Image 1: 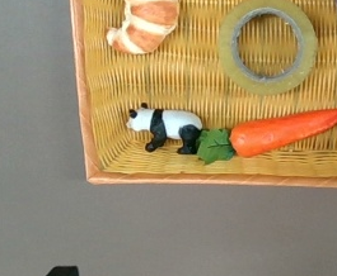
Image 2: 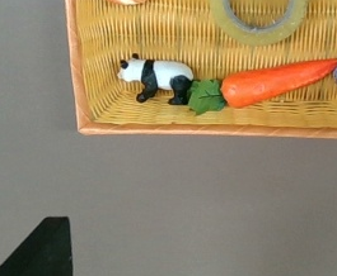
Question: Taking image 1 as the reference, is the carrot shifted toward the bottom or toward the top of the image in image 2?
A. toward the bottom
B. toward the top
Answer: B

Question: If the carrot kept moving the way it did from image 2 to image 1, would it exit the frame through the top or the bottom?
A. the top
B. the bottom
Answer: B

